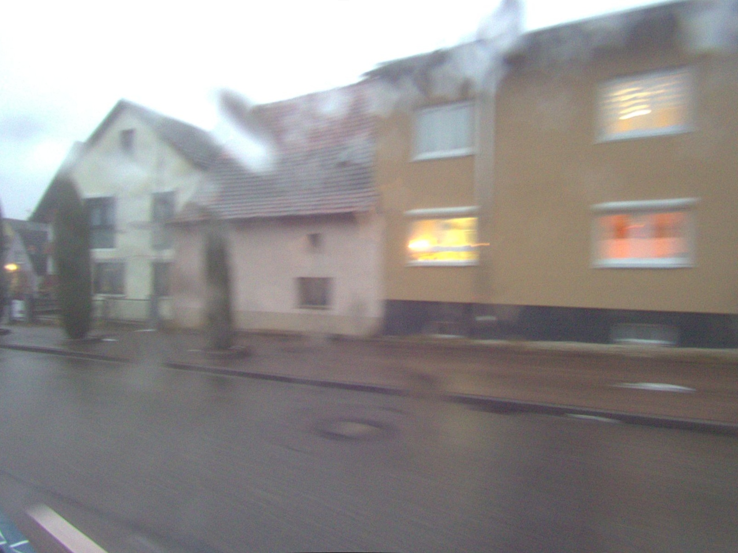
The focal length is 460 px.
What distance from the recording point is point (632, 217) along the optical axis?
30.9 ft

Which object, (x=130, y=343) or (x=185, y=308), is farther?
(x=185, y=308)

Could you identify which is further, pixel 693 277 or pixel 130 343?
pixel 130 343

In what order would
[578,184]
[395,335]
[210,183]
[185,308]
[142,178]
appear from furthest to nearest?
[142,178], [210,183], [185,308], [395,335], [578,184]

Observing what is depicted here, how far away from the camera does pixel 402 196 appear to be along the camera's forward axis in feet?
37.1

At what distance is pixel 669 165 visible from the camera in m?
9.08

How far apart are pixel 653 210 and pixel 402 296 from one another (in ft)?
17.7

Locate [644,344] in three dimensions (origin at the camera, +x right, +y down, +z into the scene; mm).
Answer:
(5278, 1270, 9127)

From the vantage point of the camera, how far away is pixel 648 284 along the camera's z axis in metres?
9.24

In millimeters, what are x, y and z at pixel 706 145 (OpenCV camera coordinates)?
(6265, -2363, 8870)

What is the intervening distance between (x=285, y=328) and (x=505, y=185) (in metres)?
6.82

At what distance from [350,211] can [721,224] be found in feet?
24.8

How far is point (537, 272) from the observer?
33.0 ft

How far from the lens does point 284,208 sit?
1273 cm

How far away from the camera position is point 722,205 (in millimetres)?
8769

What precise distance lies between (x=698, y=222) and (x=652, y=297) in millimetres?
1565

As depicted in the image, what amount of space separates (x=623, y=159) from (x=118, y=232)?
17.7 m

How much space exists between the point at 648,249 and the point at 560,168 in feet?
7.53

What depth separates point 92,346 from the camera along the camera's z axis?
427 inches

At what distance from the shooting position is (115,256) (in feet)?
60.3

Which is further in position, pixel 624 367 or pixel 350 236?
pixel 350 236

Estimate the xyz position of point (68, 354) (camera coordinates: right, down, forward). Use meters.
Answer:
(-6.78, 1.72, 10.08)

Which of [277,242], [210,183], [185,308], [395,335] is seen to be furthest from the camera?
[210,183]
